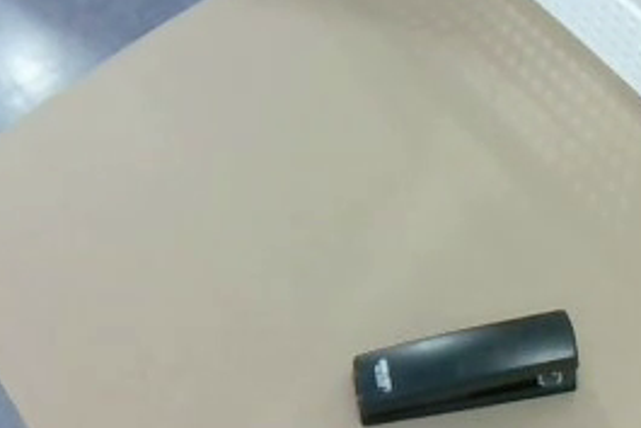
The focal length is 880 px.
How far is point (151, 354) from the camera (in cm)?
48.7
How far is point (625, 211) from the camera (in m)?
0.514
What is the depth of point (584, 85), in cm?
54.9
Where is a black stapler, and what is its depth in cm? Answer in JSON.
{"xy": [504, 361], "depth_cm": 43.3}
